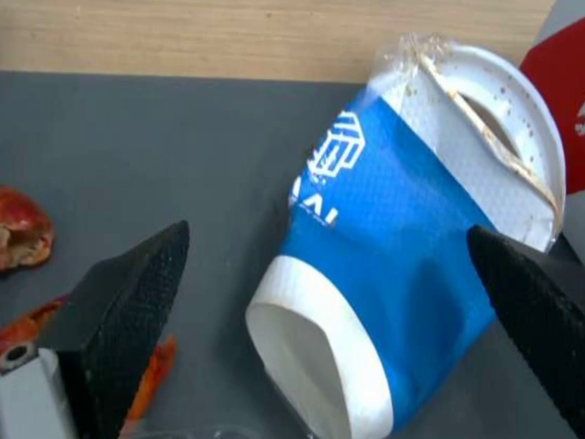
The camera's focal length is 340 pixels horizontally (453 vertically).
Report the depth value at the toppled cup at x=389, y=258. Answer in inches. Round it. ~5 inches
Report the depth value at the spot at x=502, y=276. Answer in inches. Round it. ~4 inches
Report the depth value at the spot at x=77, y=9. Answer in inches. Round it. ~11 inches
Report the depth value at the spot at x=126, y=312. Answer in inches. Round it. ~3 inches
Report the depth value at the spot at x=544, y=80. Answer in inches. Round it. ~8 inches
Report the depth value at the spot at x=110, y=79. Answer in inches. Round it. ~9 inches
